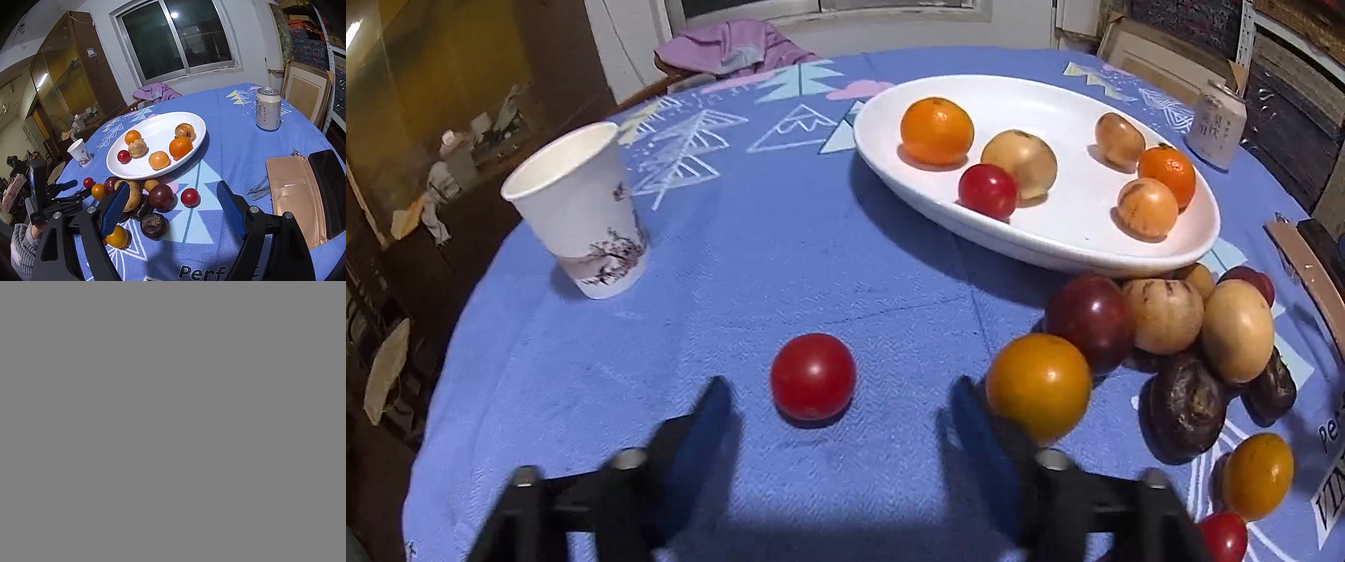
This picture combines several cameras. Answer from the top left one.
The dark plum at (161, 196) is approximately 38 mm in width.
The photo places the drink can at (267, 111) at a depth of 224 mm.
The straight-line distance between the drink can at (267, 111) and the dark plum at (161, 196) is 267 mm.
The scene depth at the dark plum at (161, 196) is 179 mm.
